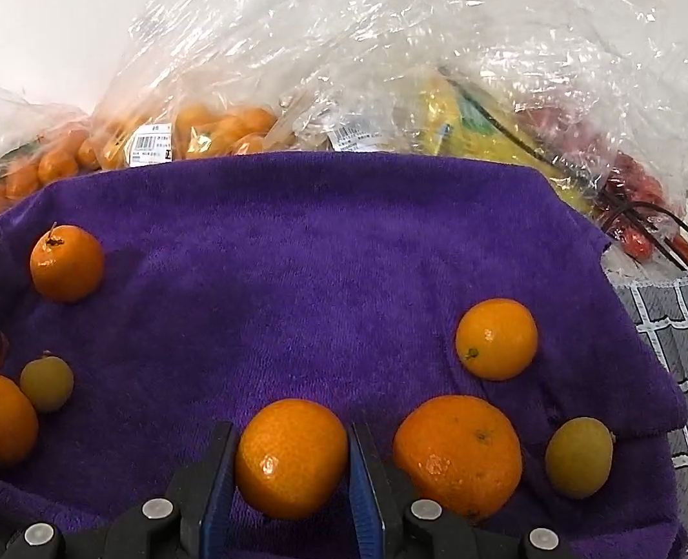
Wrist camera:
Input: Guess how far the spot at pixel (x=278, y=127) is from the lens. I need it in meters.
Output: 0.262 meters.
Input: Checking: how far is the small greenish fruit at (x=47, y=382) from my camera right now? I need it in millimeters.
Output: Maybe 128 millimeters.
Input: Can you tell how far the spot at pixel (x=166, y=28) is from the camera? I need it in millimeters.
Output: About 245 millimeters from the camera.
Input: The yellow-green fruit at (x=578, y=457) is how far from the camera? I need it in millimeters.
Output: About 106 millimeters from the camera.
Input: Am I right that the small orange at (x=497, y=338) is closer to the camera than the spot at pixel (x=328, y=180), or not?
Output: Yes.
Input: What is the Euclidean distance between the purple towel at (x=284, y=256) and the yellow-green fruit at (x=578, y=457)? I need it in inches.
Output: About 6.4 inches.
